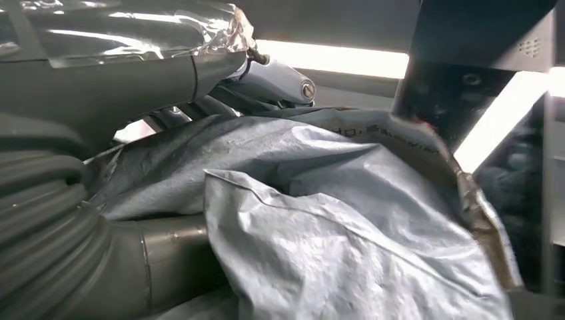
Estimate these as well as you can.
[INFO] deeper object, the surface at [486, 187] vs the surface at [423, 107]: the surface at [423, 107]
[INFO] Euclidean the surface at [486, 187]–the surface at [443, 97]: 103 mm
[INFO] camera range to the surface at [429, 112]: 291 mm
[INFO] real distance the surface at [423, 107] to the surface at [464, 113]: 38 mm
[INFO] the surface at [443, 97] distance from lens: 296 mm
